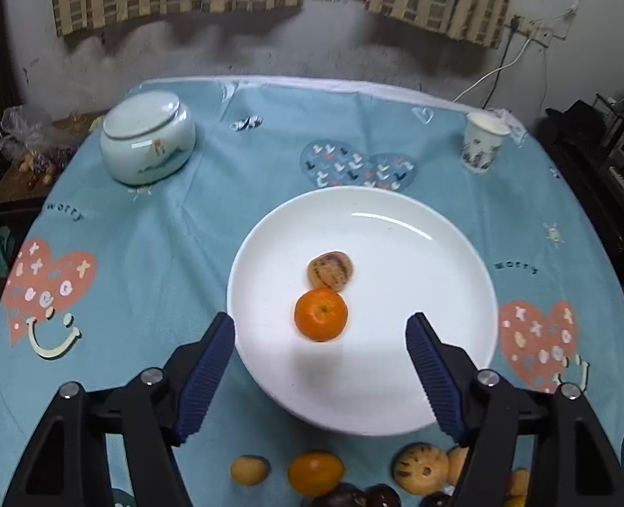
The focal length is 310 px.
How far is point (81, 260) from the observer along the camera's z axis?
275 millimetres

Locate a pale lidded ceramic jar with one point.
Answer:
(147,145)

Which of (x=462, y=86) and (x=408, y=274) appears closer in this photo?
(x=408, y=274)

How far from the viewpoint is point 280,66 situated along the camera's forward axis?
2.985 feet

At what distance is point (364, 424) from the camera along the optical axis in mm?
208

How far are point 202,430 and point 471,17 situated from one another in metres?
1.081

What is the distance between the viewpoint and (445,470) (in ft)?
0.605

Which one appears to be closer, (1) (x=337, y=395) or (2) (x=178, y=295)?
(1) (x=337, y=395)

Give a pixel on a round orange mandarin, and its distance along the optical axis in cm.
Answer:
(320, 314), 24.4 cm

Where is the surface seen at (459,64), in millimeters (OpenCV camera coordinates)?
(539, -684, 865)

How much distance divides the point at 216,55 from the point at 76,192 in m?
0.792

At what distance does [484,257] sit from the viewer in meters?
0.340

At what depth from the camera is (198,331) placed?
259 mm

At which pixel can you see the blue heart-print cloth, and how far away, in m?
(160, 245), 0.302 m

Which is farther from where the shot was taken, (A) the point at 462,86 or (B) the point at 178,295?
(A) the point at 462,86

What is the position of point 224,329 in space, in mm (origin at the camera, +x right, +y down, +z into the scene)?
(-32, 28, 106)

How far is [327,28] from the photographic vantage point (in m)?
0.797

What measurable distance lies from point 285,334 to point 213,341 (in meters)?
0.173

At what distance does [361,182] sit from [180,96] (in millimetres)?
373

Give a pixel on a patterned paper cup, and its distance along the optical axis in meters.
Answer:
[484, 147], 0.395 meters

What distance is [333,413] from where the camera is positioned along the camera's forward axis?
22.0 centimetres

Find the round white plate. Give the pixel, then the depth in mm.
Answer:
[419,279], 309 mm
